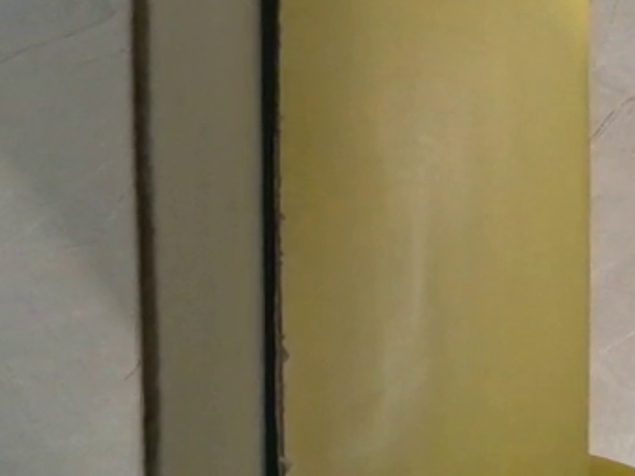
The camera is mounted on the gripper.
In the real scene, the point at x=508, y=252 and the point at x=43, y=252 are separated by 6.8 in, point to point.
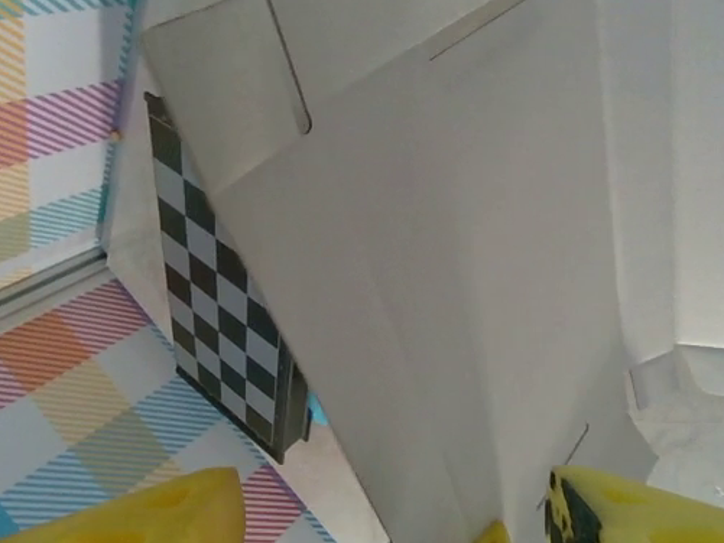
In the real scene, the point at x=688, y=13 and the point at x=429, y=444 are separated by 8.4 in, point to point.
